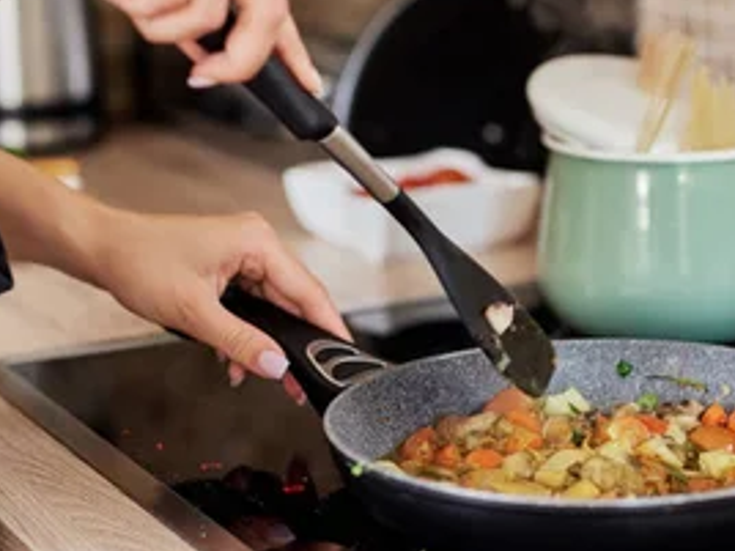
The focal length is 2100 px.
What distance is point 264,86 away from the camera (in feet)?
3.32

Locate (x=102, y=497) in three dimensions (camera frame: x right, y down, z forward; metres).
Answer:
(-0.14, 0.12, 1.14)

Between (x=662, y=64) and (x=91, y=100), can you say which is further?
(x=91, y=100)

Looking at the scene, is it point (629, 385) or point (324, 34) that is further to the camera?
point (324, 34)

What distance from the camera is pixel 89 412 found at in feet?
4.29

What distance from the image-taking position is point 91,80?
7.20 ft

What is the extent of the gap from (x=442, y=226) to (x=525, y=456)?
22.8 inches

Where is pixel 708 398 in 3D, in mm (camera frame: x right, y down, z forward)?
(193, 70, 1180)

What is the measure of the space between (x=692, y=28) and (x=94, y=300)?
633 millimetres

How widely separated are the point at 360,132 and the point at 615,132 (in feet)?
1.50

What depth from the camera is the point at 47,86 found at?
2.17 m

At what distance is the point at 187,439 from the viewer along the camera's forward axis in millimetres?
1265

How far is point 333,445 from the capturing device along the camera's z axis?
1062 millimetres

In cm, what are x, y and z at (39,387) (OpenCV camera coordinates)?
(-21, 7, 136)

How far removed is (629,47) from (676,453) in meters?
0.90

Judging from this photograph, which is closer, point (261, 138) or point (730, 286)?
point (730, 286)

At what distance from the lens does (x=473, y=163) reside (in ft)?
5.87

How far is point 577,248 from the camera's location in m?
1.40

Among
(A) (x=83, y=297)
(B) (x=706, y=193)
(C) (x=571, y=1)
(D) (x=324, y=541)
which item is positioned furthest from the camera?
(C) (x=571, y=1)

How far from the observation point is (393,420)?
1172 millimetres

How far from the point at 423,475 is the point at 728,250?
0.37 m

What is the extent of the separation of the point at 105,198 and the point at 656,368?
85cm

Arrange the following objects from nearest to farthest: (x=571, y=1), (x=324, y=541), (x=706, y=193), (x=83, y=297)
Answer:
(x=324, y=541) < (x=706, y=193) < (x=83, y=297) < (x=571, y=1)
